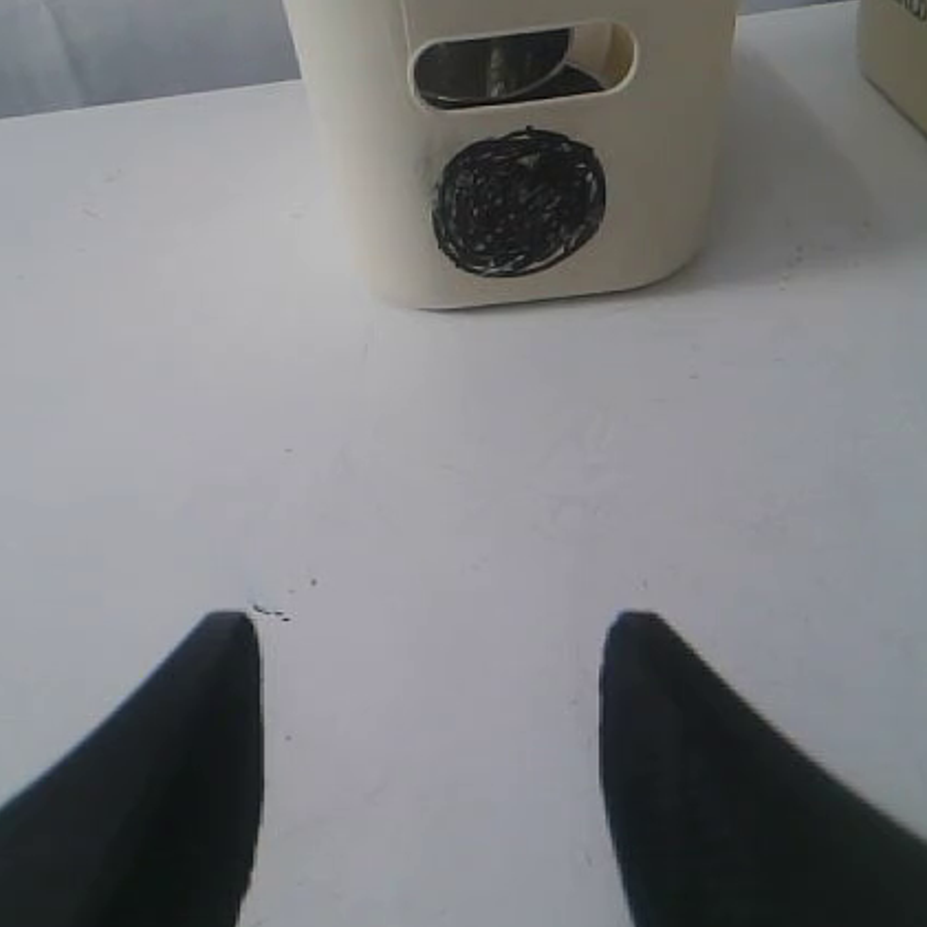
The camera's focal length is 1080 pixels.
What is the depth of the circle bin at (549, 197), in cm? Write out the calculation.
Real size ≈ 14.3 cm
Edges: (313, 114), (721, 114)
Size in pixels = 721 − 313 = 408 px
Depth = focal length × real size ÷ size in pixels = 1080 × 14.3 ÷ 408 = 37.9 cm
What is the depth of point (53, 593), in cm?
33.6
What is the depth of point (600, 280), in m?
0.424
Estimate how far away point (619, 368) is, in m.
0.399
